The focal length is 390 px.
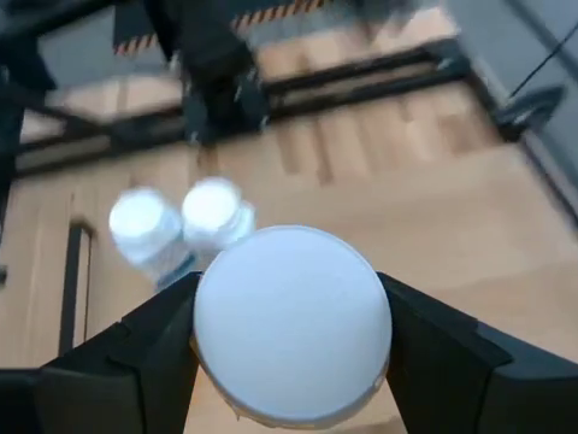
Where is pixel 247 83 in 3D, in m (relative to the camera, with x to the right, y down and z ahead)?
(-0.064, -0.201, 0.589)

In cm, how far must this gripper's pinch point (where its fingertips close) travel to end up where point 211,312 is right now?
2.9

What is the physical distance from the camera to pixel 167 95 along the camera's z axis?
646 millimetres

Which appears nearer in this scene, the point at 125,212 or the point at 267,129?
the point at 125,212

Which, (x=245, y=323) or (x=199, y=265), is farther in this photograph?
(x=199, y=265)

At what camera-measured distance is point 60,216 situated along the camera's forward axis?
1.778 ft

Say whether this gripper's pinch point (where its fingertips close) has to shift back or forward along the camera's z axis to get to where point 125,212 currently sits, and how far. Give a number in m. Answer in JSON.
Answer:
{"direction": "forward", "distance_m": 0.157}

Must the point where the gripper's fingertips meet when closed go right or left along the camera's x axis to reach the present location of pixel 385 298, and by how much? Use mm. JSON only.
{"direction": "right", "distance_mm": 23}

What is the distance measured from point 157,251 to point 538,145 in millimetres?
348

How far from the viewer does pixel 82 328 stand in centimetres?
31.2

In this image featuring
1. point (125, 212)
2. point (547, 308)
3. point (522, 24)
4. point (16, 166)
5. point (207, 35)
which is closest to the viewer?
point (125, 212)

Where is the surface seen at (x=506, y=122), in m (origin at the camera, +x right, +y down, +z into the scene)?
(0.285, -0.125, 0.544)

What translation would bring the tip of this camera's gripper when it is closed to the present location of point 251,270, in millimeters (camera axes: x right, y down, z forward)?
(-9, -7, -20)

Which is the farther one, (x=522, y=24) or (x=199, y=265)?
(x=522, y=24)

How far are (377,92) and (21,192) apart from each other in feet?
1.867

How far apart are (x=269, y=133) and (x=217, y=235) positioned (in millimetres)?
351

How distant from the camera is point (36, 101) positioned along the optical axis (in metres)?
0.479

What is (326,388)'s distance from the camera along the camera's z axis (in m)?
0.083

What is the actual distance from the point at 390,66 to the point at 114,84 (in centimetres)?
47.0

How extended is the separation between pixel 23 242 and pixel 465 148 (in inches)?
24.89

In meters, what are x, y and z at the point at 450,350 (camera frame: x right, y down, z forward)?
(0.028, 0.023, 0.071)

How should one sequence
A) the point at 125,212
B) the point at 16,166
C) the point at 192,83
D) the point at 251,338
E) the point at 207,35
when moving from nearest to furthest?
1. the point at 251,338
2. the point at 125,212
3. the point at 207,35
4. the point at 192,83
5. the point at 16,166

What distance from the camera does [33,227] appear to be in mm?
535

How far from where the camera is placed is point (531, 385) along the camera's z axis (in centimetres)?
5.5

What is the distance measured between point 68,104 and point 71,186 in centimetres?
18.4

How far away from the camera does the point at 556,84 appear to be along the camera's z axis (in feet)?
1.762

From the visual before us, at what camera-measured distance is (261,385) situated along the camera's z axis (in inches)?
3.23
